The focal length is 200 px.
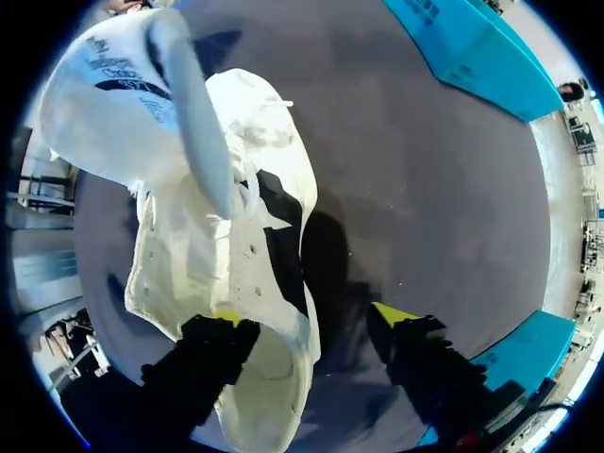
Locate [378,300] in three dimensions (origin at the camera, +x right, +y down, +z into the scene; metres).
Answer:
(0.061, 0.066, 0.176)

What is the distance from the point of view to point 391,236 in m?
0.175

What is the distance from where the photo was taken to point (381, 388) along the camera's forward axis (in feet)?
0.586

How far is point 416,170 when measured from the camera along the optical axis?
175mm

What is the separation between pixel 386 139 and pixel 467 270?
175mm

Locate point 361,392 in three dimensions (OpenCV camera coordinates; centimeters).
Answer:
(5.6, 19.3, 17.8)

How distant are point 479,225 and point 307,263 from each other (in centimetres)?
21.0

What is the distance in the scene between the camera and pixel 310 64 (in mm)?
169

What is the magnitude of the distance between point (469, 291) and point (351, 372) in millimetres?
169

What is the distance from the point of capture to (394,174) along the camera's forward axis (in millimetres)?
174

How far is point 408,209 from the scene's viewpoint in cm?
17.5

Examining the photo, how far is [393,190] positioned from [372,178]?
2.3 centimetres

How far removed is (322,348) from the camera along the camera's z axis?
0.175 metres

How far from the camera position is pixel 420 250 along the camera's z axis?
0.580 feet
